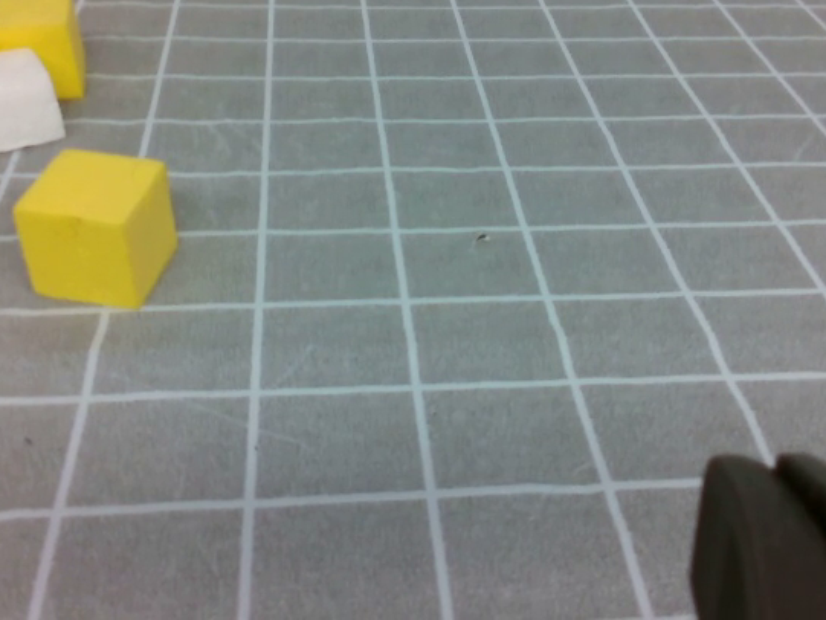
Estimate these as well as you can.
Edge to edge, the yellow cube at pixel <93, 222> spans 5.3 centimeters.
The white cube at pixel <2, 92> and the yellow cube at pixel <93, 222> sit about 11.3 centimeters from each other.
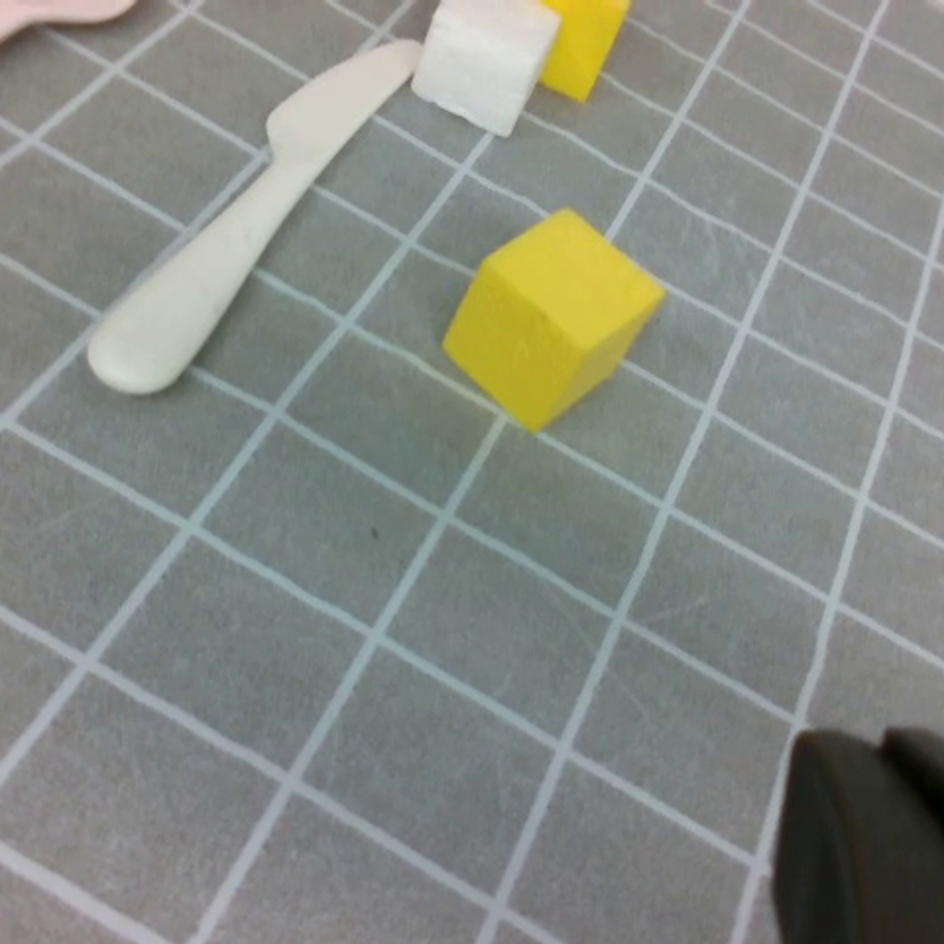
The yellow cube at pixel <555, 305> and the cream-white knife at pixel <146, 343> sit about 9.8 centimeters from each other.
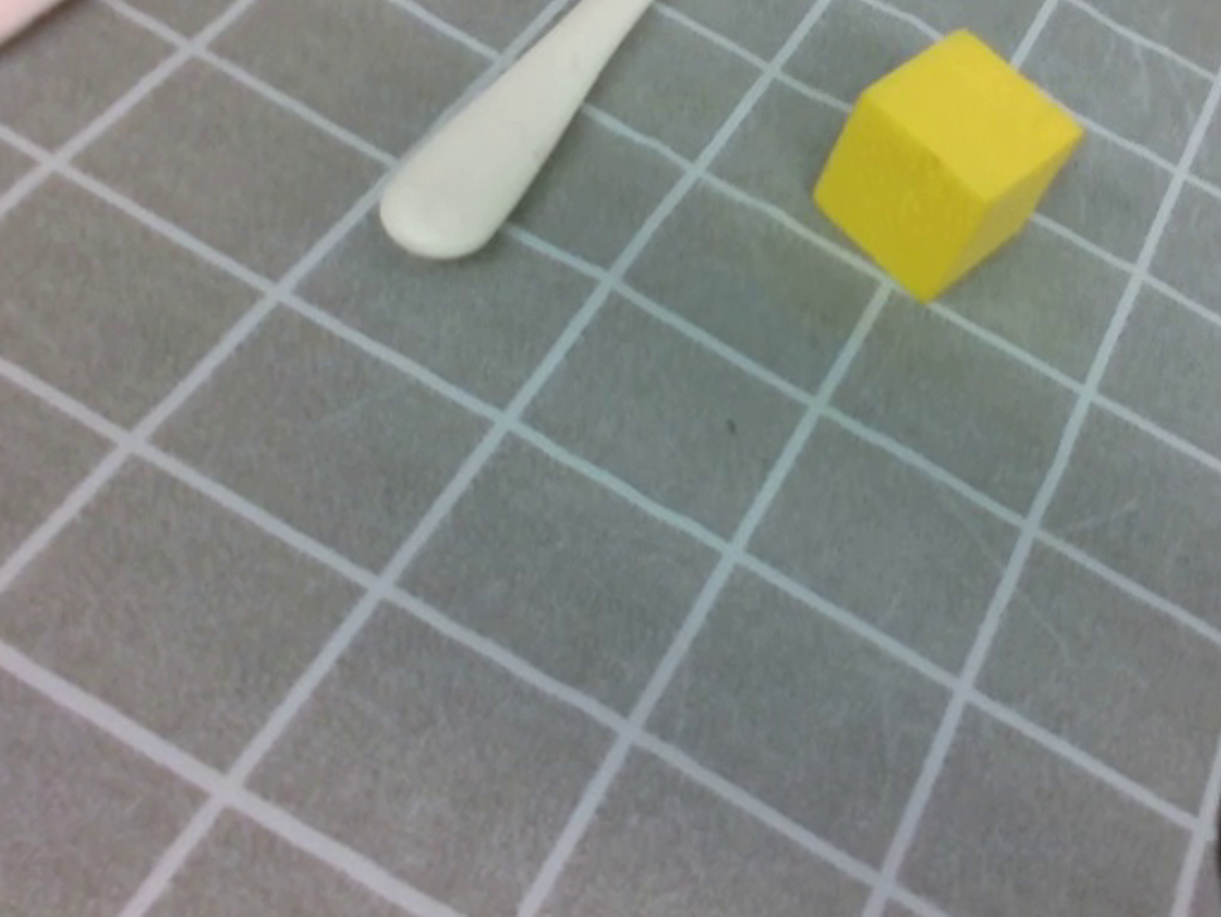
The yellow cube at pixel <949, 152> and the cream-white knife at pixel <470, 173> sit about 9.4 centimeters from each other.
